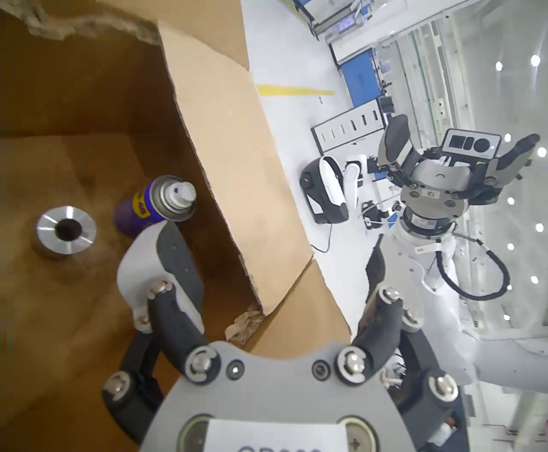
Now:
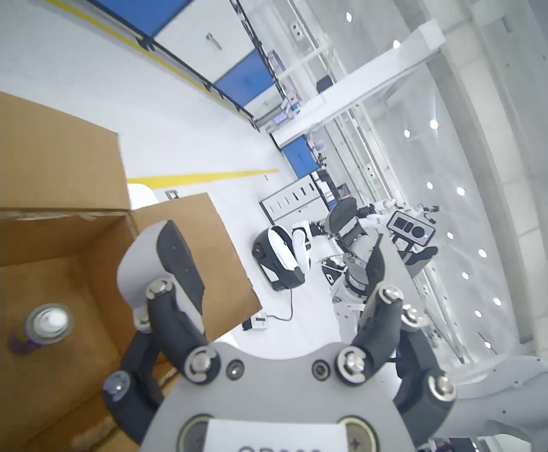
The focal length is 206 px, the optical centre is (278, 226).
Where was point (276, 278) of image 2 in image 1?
[321, 211]
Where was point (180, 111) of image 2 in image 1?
hidden
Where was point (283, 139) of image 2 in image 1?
[344, 53]
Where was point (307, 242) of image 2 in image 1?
[360, 178]
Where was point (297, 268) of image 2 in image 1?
[343, 204]
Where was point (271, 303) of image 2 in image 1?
[311, 233]
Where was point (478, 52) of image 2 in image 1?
out of view
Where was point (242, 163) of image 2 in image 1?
[297, 78]
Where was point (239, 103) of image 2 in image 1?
[300, 1]
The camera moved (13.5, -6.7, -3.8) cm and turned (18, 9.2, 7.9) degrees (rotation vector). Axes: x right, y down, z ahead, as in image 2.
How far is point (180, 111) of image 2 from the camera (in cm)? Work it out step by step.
In image 1: hidden, so can't triangulate
Depth ≈ 223.7 cm
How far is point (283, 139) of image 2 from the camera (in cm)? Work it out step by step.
In image 1: (344, 53)
Lens distortion: too large to triangulate
Depth ≈ 735.9 cm
